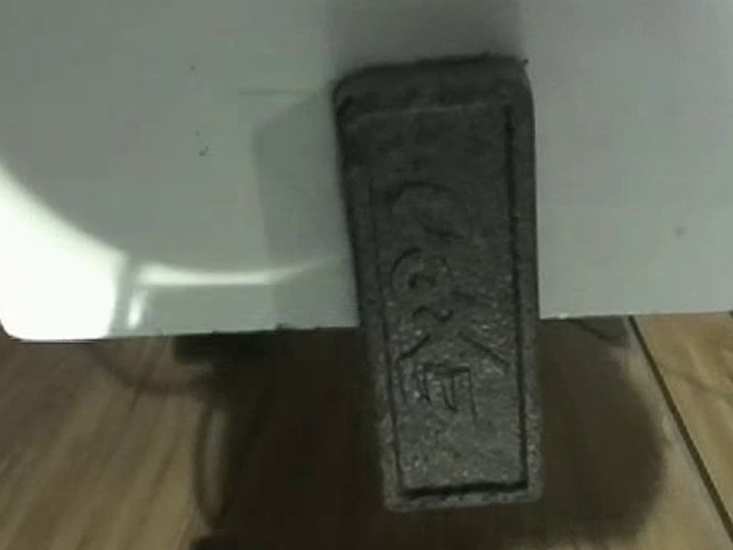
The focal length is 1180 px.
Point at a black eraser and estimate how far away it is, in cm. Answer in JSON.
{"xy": [447, 288], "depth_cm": 30.7}
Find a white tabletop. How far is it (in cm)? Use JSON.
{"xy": [704, 177], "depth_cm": 32.3}
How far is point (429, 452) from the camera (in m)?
0.33
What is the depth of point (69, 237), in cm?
34.8
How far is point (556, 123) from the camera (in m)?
0.32
